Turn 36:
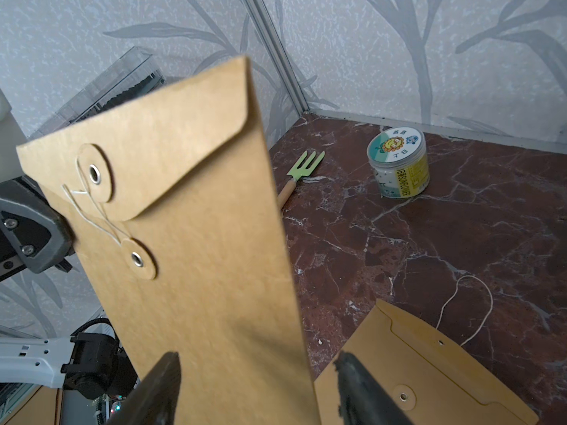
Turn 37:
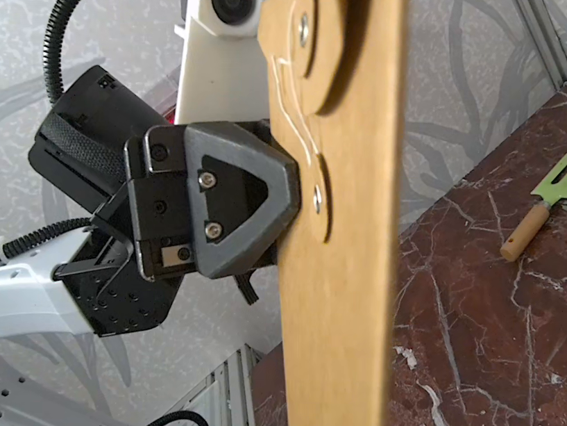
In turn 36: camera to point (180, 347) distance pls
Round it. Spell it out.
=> Fourteen centimetres
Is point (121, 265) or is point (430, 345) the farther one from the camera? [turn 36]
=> Point (430, 345)
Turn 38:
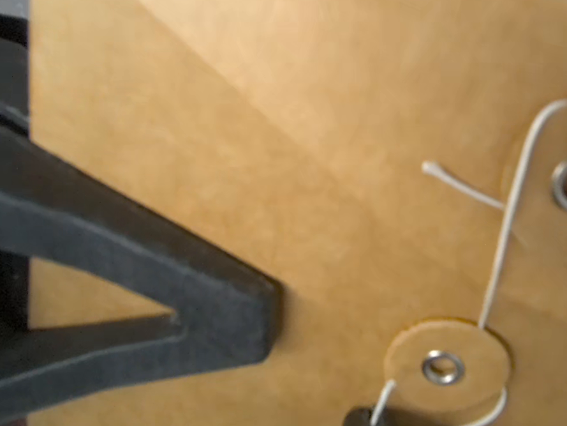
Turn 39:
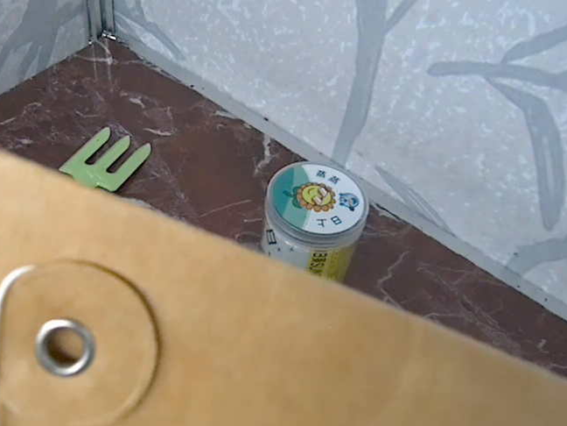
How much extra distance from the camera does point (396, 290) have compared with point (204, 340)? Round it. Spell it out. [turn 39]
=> Forty-nine centimetres
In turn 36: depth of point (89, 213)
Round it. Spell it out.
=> Thirteen centimetres
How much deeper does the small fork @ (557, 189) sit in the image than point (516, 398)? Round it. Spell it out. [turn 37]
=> Thirteen centimetres
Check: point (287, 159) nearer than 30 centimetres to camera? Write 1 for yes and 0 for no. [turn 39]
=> 0
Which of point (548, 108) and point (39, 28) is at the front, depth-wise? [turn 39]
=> Point (548, 108)
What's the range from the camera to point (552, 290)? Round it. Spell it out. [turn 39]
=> Sixty-two centimetres
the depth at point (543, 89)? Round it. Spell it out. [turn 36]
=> Forty-one centimetres
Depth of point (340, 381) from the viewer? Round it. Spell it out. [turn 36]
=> Ten centimetres
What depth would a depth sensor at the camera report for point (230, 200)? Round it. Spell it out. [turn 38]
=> Eight centimetres
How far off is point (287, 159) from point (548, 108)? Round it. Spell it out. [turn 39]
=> Twenty-five centimetres
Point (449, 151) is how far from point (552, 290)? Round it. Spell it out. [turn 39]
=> Fifteen centimetres
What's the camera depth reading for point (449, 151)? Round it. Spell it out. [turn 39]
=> Sixty-two centimetres
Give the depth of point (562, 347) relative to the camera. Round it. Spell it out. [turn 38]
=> Seven centimetres
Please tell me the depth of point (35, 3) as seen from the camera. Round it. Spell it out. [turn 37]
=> Sixty-six centimetres
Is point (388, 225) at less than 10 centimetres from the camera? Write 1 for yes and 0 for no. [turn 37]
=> 1
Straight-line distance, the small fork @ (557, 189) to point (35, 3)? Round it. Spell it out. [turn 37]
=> Seventy-two centimetres
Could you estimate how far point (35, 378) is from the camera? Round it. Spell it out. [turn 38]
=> Nine centimetres
